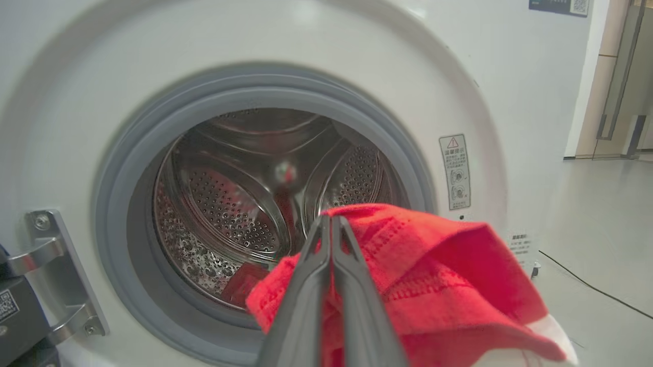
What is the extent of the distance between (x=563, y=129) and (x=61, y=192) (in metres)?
0.46

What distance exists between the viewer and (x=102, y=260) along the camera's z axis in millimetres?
227

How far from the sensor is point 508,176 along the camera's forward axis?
236mm

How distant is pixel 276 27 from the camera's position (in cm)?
17.7

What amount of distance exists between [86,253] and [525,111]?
42.8 centimetres

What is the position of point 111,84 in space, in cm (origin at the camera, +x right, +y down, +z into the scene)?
(-15.8, -8.2, 17.5)

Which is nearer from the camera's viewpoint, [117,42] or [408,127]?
[117,42]

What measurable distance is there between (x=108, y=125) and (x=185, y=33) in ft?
0.31

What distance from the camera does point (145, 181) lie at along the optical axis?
0.763 feet

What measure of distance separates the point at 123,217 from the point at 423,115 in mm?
285

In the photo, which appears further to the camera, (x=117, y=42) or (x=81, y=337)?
(x=81, y=337)

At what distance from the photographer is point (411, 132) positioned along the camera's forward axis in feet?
0.75

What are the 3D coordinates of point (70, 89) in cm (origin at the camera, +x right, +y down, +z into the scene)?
(-19.0, -7.9, 17.3)

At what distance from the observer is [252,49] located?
0.602 ft

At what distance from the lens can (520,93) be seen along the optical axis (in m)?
0.22

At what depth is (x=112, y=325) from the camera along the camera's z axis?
24.9cm

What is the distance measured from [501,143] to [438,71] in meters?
0.09

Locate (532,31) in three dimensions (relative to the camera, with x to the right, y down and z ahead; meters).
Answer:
(0.173, -0.138, 0.199)

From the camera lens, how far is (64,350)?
0.24m

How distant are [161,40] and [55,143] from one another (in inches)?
4.78
